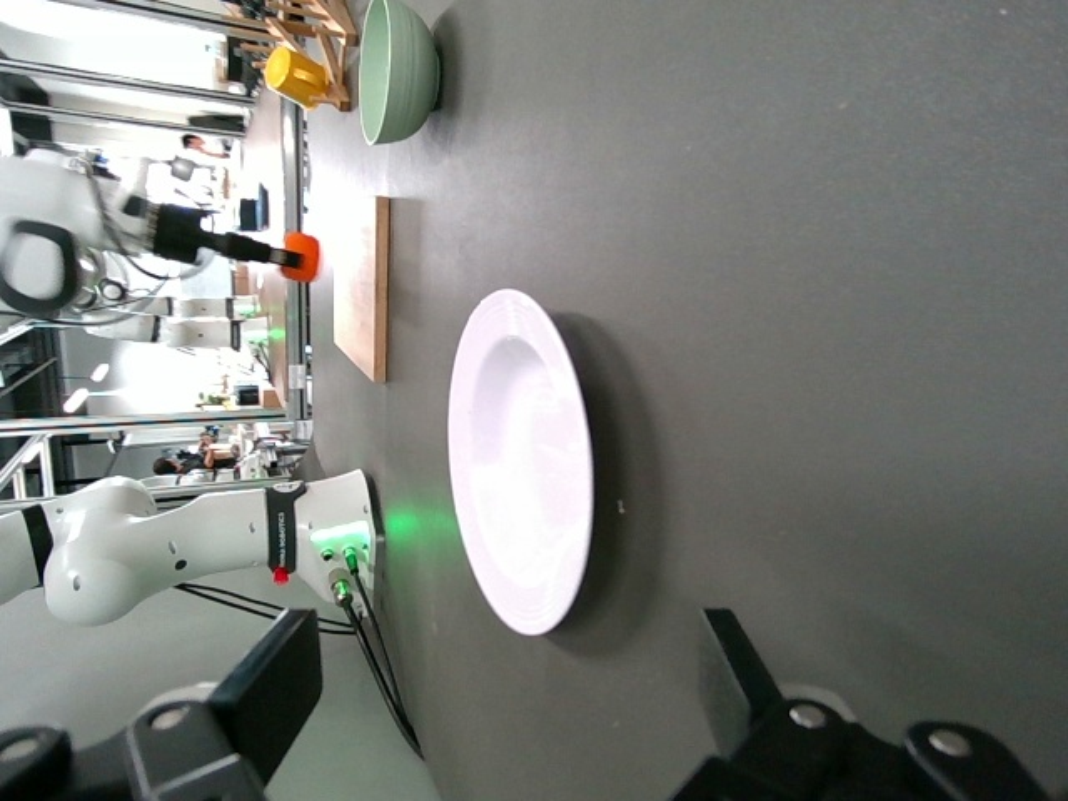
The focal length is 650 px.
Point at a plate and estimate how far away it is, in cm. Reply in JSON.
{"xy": [521, 454], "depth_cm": 45.7}
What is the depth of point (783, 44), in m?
0.248
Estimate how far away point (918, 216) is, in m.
0.204
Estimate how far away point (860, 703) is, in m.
0.229
